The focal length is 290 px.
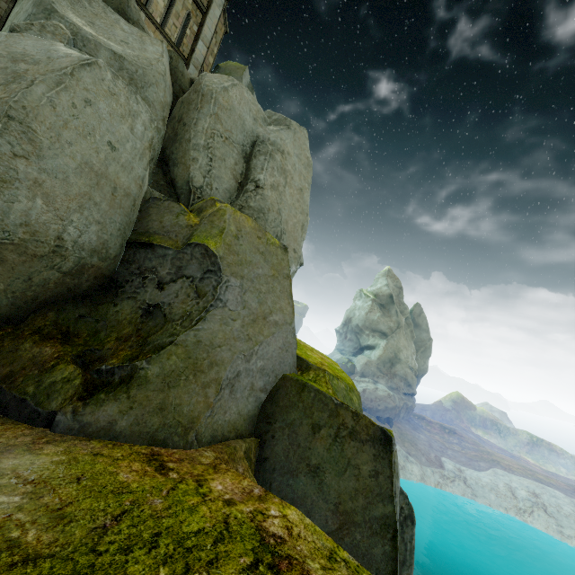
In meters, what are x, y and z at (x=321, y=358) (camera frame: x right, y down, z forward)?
(1.35, 2.82, 11.49)

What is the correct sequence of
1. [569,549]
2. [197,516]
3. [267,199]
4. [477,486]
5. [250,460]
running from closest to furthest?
1. [197,516]
2. [250,460]
3. [267,199]
4. [569,549]
5. [477,486]

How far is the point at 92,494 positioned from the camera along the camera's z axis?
379 centimetres

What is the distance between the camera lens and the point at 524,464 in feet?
151

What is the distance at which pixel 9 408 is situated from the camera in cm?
521

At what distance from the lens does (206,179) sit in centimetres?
1180

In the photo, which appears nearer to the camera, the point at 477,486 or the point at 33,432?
the point at 33,432

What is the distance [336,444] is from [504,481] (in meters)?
43.8

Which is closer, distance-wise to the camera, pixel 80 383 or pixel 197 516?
pixel 197 516

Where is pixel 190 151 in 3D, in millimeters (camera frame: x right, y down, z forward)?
(-3875, -5411, 11430)

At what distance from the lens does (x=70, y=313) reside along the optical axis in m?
6.89

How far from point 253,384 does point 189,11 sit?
66.8 ft

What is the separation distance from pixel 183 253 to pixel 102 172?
8.53ft

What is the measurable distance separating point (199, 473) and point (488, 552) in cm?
3637

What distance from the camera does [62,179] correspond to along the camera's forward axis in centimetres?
604

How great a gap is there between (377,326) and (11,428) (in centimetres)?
5529

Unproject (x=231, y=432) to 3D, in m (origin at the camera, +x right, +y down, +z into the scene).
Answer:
(-1.33, 3.44, 6.82)

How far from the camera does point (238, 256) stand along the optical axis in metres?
8.48

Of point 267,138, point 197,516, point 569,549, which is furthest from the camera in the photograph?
point 569,549

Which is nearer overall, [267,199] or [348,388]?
[348,388]

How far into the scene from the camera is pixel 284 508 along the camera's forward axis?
4.63m

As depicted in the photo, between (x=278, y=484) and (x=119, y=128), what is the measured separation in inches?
367

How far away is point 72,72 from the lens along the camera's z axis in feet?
19.3
